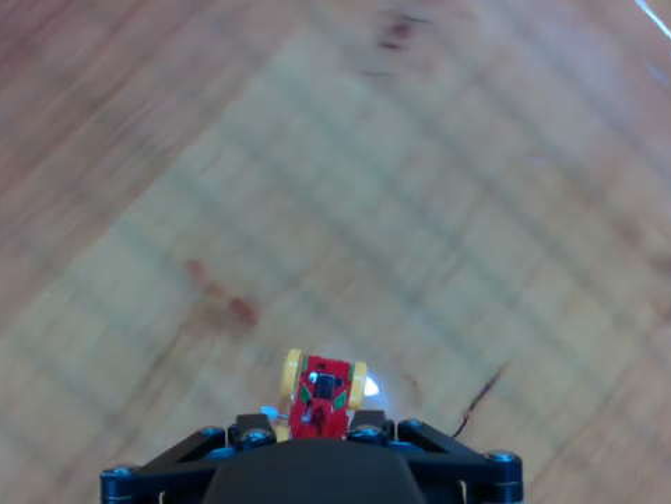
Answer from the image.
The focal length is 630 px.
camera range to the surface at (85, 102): 33.3 cm.
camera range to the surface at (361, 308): 36.1 cm.
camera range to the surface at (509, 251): 37.5 cm.
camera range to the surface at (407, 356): 36.6 cm.
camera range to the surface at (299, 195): 35.3 cm.
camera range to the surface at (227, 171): 34.6 cm.
